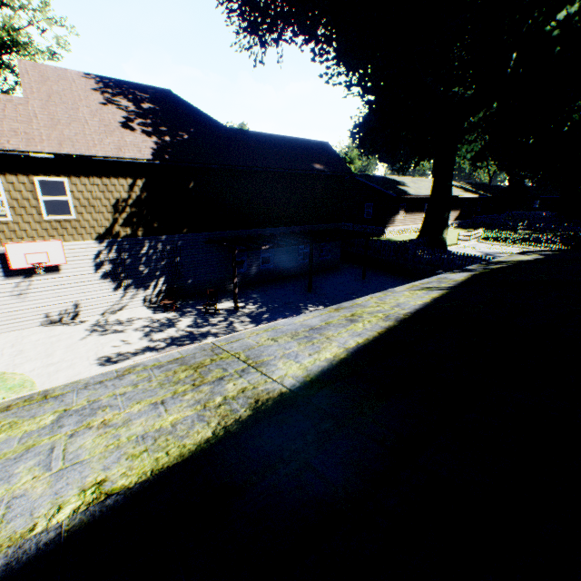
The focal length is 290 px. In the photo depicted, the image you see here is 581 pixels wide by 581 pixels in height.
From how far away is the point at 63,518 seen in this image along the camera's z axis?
3.99 feet

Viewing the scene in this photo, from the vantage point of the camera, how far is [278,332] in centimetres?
342

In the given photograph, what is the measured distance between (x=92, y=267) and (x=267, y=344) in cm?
1345

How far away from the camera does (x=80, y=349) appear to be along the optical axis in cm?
1077

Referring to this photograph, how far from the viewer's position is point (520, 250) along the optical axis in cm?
2572

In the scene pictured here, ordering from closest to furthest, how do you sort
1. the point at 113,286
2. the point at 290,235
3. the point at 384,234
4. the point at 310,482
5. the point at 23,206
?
the point at 310,482 < the point at 23,206 < the point at 113,286 < the point at 290,235 < the point at 384,234

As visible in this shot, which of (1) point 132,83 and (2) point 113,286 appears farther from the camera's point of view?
(1) point 132,83

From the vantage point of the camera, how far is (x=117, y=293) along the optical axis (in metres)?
14.0

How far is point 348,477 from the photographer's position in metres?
1.27

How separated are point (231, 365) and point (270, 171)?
15987mm

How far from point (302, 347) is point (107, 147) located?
14240 millimetres

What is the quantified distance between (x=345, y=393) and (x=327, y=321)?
68.4 inches

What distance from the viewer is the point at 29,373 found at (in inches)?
368

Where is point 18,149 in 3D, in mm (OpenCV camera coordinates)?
(-9996, -5190, 10680)

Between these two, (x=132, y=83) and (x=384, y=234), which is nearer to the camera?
(x=132, y=83)

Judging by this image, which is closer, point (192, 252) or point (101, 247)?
point (101, 247)

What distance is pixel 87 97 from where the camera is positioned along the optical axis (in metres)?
14.0

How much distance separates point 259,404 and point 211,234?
599 inches

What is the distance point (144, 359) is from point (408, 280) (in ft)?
56.6

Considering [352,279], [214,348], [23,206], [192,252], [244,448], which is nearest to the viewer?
[244,448]

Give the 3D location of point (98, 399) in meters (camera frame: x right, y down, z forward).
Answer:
(-1.47, 0.84, 2.23)

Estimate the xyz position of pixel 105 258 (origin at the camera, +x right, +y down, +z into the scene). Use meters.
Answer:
(-8.51, -1.48, 13.38)

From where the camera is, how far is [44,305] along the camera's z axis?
12.5m
